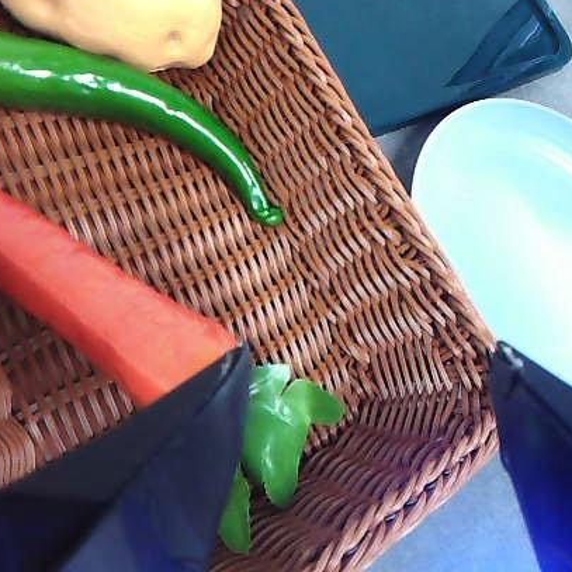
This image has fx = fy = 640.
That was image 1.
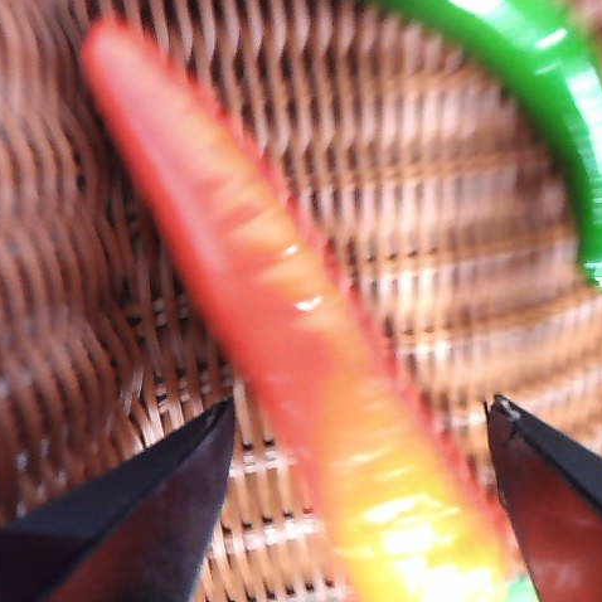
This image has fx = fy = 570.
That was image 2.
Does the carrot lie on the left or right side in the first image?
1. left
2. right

1. left

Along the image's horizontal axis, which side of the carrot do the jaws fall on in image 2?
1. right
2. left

2. left

